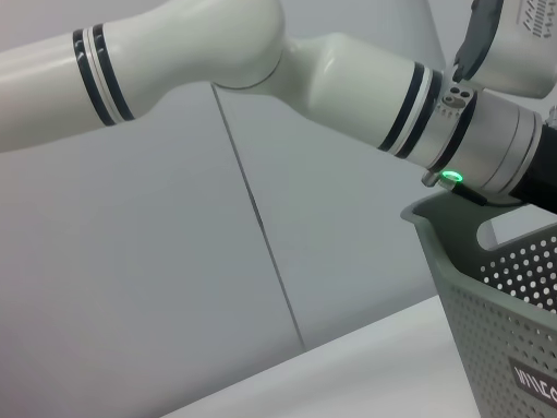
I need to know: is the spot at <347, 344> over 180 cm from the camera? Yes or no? No.
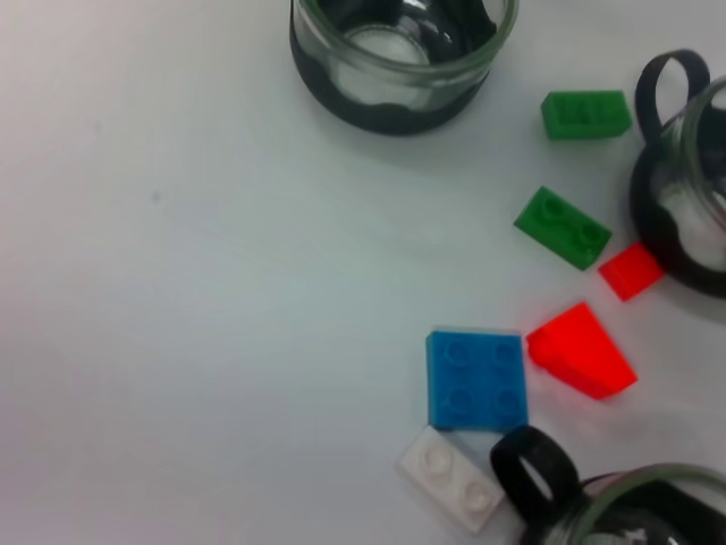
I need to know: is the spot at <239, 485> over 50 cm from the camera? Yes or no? No.
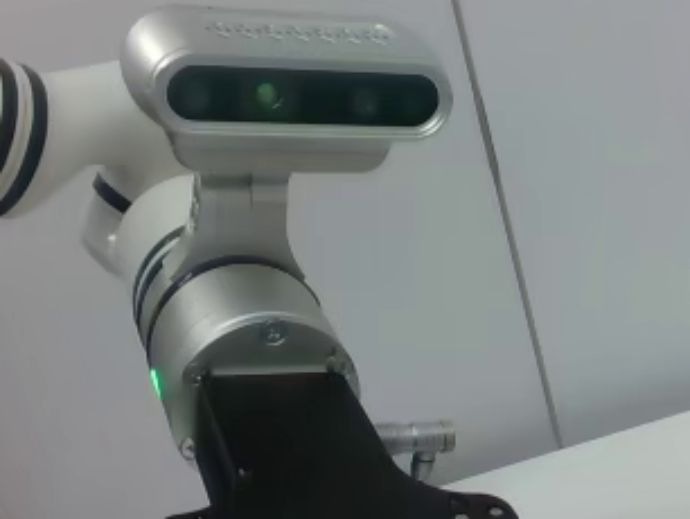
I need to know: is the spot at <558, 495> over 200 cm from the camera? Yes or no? No.
